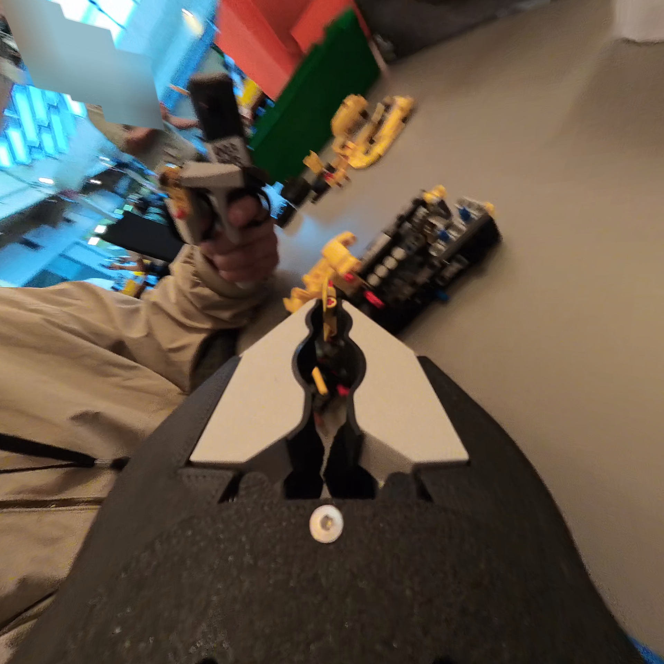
Along the camera's viewing axis, point (x=611, y=378) is 4.6in out.
In terms of distance to the camera, between point (x=644, y=307) and point (x=336, y=177) the larger belongs to point (x=336, y=177).
Taking depth into account, point (x=611, y=378) and point (x=235, y=422) are 5.9in apart.
